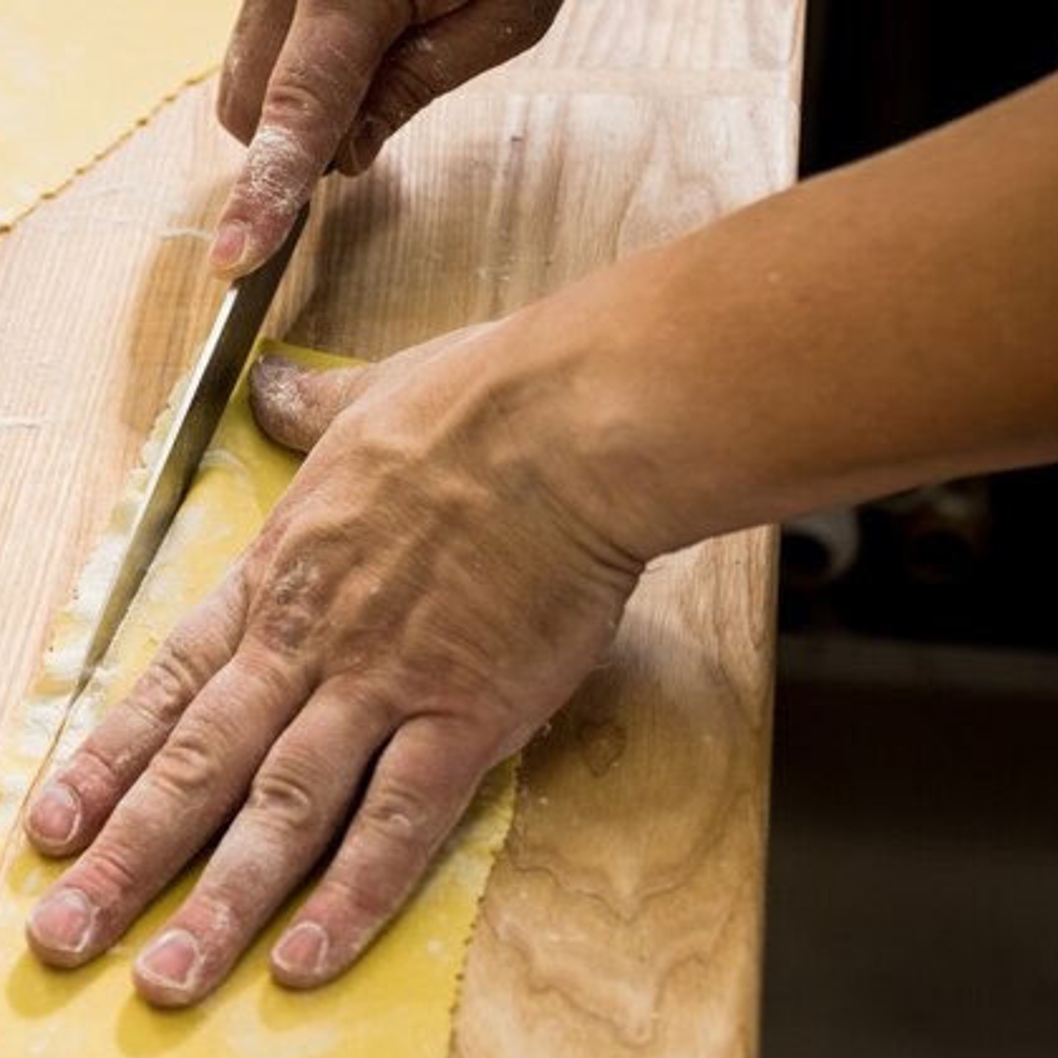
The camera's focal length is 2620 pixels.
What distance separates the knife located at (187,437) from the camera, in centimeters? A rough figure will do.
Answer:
66
